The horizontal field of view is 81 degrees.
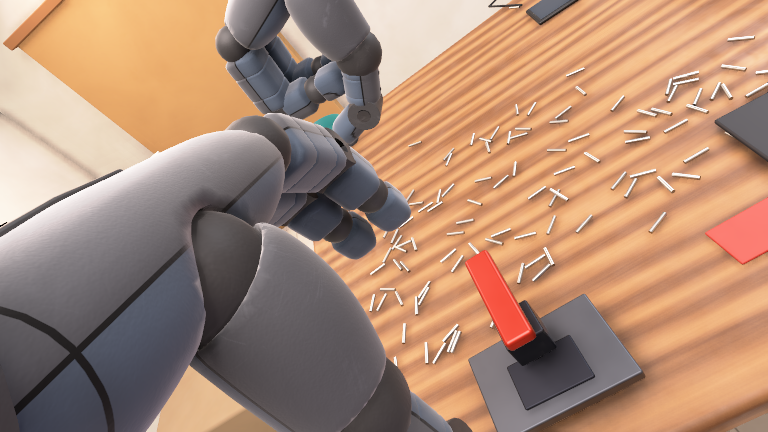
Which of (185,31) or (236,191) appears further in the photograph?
(185,31)

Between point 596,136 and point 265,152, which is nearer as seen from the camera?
point 265,152

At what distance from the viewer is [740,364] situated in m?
0.476

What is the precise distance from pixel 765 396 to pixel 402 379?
54.4cm

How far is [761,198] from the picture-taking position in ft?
1.853

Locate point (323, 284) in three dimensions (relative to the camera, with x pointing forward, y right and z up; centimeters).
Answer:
(7.7, -1.0, -1.2)

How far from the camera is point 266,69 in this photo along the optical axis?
0.748 ft

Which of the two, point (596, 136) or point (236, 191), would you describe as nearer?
point (236, 191)

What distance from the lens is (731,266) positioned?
1.763 feet

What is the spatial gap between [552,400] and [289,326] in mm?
540

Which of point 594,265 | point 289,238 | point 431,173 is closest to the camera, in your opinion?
point 289,238

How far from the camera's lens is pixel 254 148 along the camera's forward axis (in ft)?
0.320

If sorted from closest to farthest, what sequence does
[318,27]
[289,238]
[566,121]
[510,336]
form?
[289,238]
[318,27]
[510,336]
[566,121]

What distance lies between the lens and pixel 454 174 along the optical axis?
0.942 m

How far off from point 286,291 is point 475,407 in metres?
0.611

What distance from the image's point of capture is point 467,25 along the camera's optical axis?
236.6 cm

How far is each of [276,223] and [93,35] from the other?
2.330m

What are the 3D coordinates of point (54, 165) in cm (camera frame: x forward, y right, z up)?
(227.1, -166.1, 25.5)

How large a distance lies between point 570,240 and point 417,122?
581mm

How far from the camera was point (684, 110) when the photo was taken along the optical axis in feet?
2.331

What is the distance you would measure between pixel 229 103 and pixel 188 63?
0.254 meters

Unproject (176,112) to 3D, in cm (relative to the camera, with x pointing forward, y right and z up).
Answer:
(223.1, -102.8, 51.3)

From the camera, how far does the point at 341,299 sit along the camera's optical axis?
0.079 m
